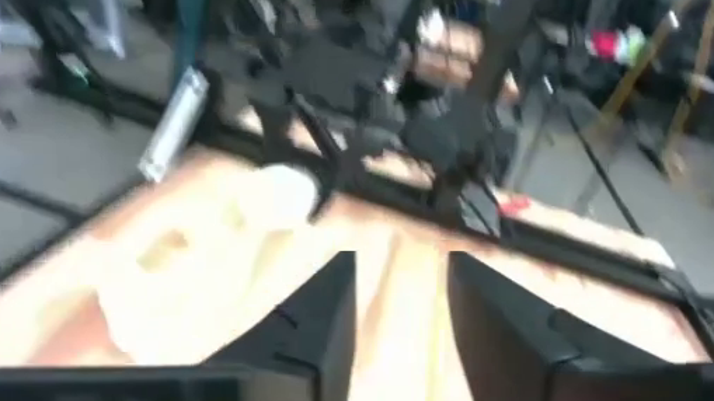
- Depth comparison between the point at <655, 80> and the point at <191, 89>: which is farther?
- The point at <655, 80>.
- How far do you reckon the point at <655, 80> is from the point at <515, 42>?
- Somewhere around 419.8 centimetres.
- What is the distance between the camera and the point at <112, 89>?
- The camera is 70.8 centimetres from the point at <112, 89>.
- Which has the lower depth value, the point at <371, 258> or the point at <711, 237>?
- I'd say the point at <371, 258>.
